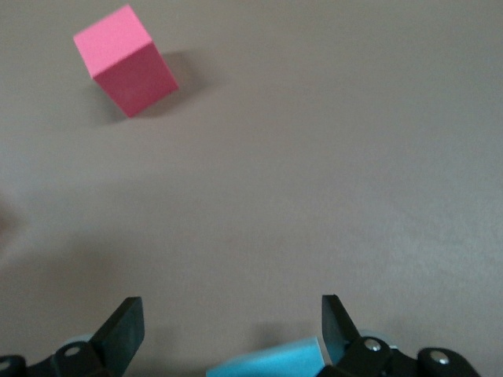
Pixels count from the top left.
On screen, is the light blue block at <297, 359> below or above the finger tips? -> Below
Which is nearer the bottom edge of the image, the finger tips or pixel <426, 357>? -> Pixel <426, 357>
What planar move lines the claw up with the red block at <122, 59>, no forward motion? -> Left by 0.096 meters; up by 0.157 meters
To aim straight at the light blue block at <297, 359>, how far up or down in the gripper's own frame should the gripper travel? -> Down by 0.019 meters
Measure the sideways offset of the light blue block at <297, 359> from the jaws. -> Right by 0.032 meters
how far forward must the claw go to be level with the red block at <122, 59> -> 0.105 meters
